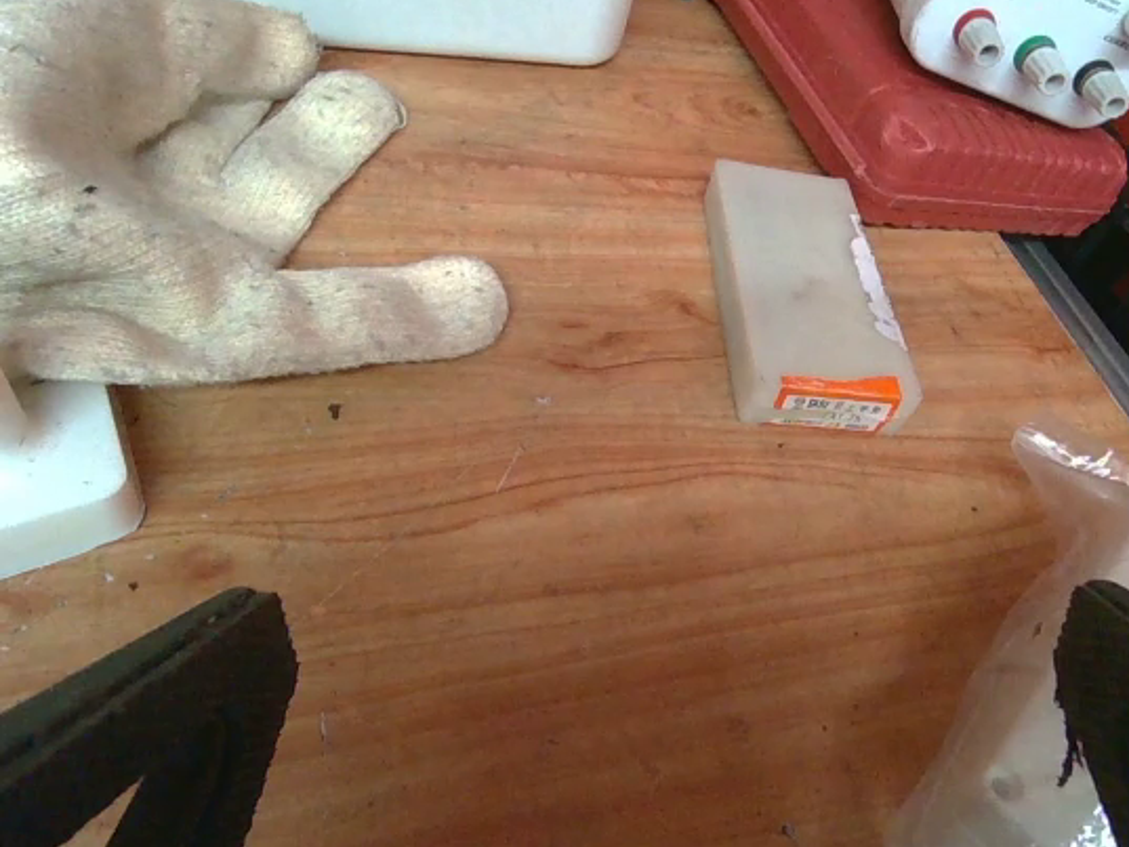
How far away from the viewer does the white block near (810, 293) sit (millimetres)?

237mm

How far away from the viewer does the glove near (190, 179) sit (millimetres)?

228mm

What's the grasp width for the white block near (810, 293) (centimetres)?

5.0cm

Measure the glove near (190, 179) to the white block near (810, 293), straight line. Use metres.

0.179m

